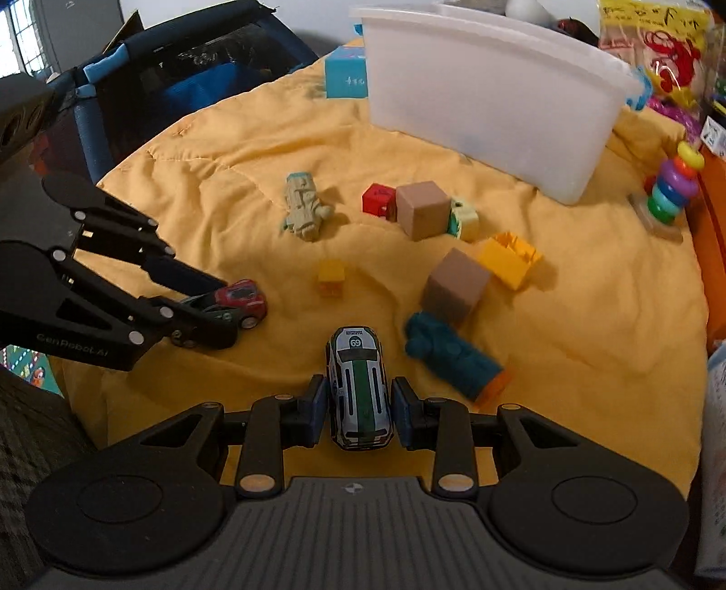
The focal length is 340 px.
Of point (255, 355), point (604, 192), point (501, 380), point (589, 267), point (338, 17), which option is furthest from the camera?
point (338, 17)

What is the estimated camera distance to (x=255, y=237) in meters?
0.235

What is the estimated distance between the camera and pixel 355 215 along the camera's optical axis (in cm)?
24.4

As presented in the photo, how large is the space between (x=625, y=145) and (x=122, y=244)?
0.520m

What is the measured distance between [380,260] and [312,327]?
6.3 centimetres

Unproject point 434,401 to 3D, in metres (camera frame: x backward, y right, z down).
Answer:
(-0.101, 0.023, 0.030)

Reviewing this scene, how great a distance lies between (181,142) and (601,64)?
1.389 feet

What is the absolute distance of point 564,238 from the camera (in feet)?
0.747

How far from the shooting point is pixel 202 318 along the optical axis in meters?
0.159

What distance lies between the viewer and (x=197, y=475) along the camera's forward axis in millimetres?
54

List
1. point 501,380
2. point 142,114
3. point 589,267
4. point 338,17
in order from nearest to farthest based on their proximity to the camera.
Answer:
point 501,380, point 589,267, point 142,114, point 338,17

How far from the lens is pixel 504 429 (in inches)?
3.08

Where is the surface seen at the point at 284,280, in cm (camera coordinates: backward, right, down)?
(-21.3, -4.8, -1.6)

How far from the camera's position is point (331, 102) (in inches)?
14.15

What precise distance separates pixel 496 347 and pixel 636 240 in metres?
0.198

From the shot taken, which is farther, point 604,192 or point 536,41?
point 604,192

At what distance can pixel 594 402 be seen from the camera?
0.492ft

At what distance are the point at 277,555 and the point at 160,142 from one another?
45.1 cm

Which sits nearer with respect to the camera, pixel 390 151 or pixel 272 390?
pixel 272 390

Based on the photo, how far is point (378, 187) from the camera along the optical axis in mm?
239

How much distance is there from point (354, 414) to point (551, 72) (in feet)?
0.855

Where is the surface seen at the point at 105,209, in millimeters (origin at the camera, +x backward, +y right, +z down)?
(-150, -147, -56)

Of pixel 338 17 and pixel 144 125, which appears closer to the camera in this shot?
pixel 144 125
